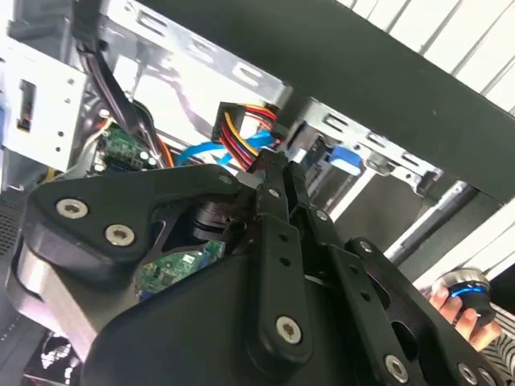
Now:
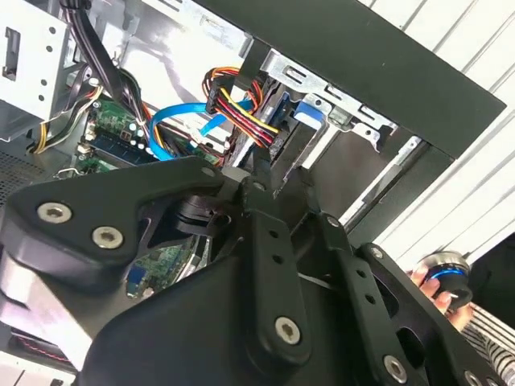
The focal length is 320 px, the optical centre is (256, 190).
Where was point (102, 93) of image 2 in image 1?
[112, 123]
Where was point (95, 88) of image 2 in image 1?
[105, 119]
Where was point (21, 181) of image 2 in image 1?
hidden
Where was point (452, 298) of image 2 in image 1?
[477, 317]
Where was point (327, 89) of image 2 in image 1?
[369, 137]
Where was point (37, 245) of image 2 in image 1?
moved
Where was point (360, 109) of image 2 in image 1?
[404, 156]
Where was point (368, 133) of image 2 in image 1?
[409, 176]
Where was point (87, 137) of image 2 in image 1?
[96, 167]
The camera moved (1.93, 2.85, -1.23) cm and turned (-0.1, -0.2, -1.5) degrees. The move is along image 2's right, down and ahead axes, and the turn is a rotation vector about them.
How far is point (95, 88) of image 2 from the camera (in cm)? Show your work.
Match in image 1: (105, 119)
Lens distortion: small
Corrected for the turn = (105, 119) rotated by (0.1, 0.2, 1.5) degrees = (108, 115)
Disparity in y = 115 − 88 = 27 px
Pixels from centre = 115 − 190 = -75 px
Depth = (focal length × move down − pixels from centre × move ahead) / disparity = (320 × 2.85 − (-75) × (-1.23)) / 27 = (912 − 92.25) / 27 = 819.75 / 27 = 30.4 cm
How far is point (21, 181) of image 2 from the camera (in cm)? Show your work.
Match in image 1: hidden, so can't triangulate
Depth by eye ≈ 32.4 cm
